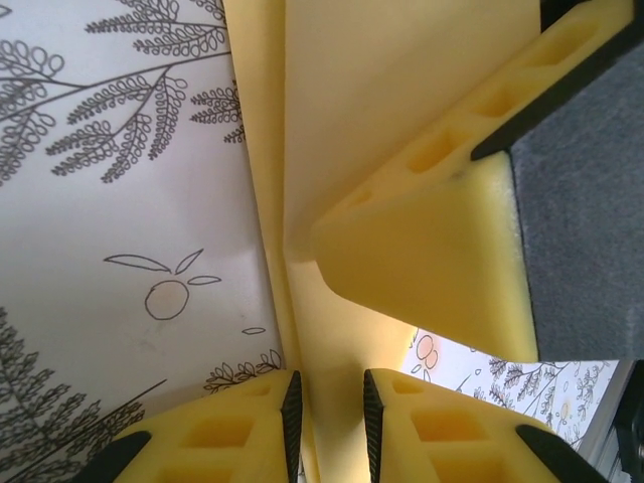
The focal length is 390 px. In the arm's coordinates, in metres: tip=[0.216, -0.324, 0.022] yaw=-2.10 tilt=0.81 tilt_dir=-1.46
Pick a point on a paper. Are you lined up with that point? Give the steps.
Paper: at (137, 304)
Spot straight below the gripper: (322, 381)
Offset right in the picture ~ -0.041 m
Offset up in the picture ~ 0.023 m
Picture right, in the arm's axes = (cos(yaw), sin(yaw)) = (cos(-2.10), sin(-2.10)) = (-0.505, -0.863)
Picture up, in the arm's axes = (-sin(yaw), cos(yaw)) = (0.863, -0.505)
Move = offset right * picture right + offset up * picture up = -0.041 * (-0.505, -0.863) + 0.023 * (0.863, -0.505) = (0.041, 0.024) m
New position = tip + move = (0.216, -0.324) + (0.041, 0.024) = (0.257, -0.300) m
Length of the move = sqrt(0.041**2 + 0.024**2) = 0.048 m
Lined up (within 0.02 m)? 0.048 >= 0.02, so no
